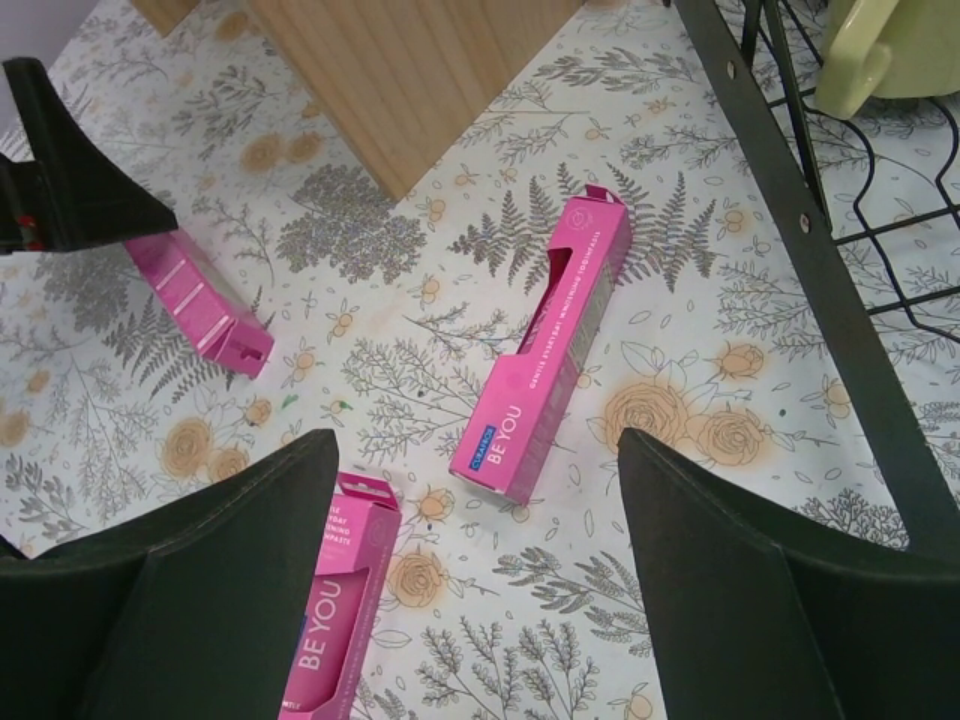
### Along the tool's pointing axis, how far past the tip is the pink toothpaste carton at (365, 510) in inches?
2

### Along the tool's pointing axis, how far past the tip is the yellow-green mug in inches?
8

### left or right of the gripper, the yellow-green mug?
right

### how far left-right is the pink toothpaste carton at (365, 510) relative to the hand
Use inches. Positive means right.
-2

